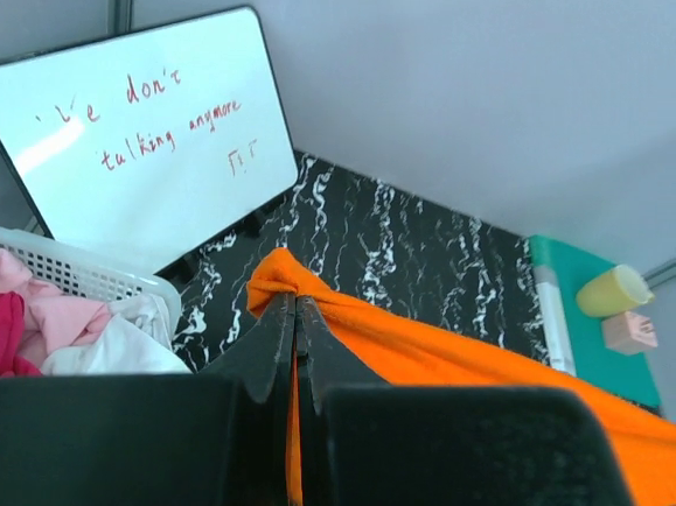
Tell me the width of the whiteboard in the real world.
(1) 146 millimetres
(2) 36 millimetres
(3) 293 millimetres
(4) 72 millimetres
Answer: (3)
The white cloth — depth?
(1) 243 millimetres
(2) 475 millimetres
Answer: (2)
